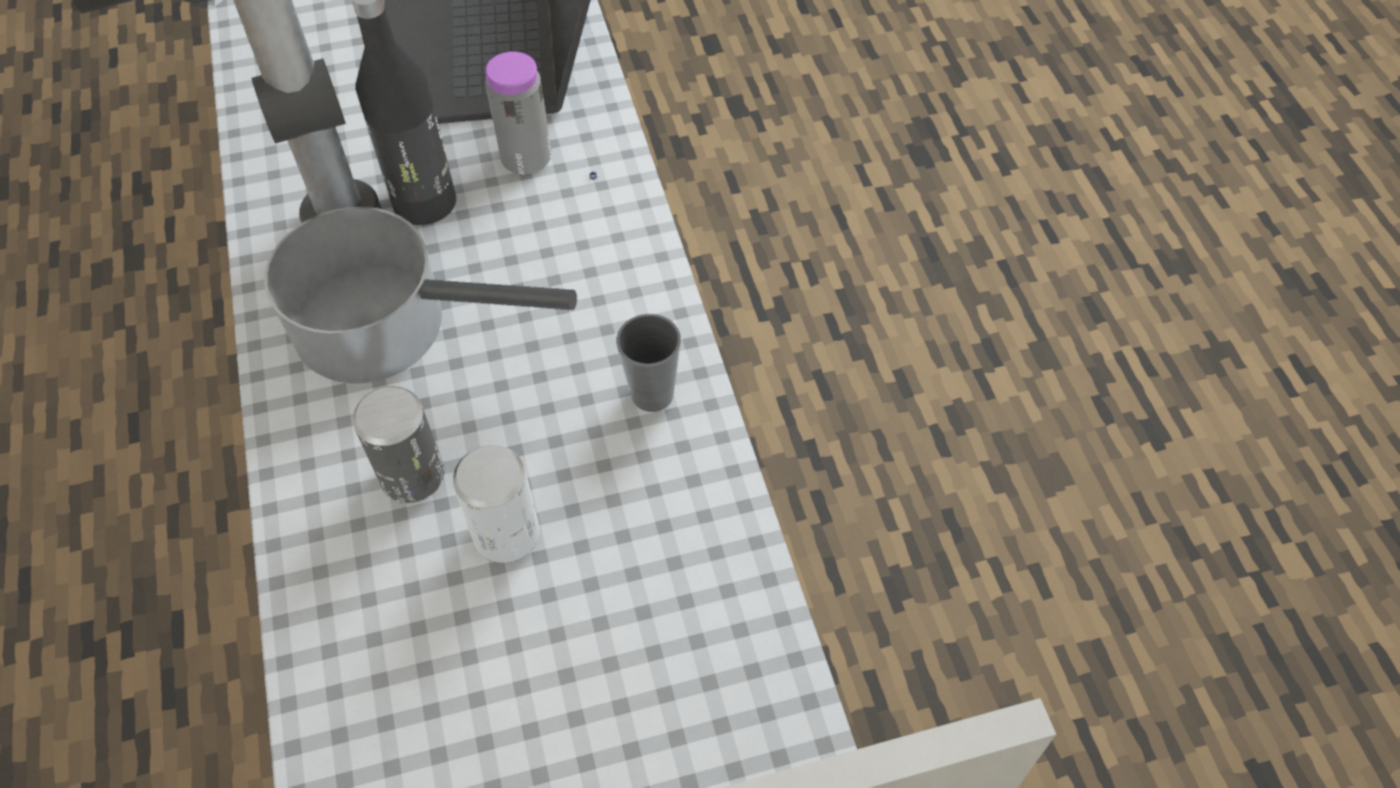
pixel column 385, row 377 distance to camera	1.34 m.
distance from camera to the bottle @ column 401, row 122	1.32 m.
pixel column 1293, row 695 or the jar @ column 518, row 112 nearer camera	The jar @ column 518, row 112.
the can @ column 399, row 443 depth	1.16 m.
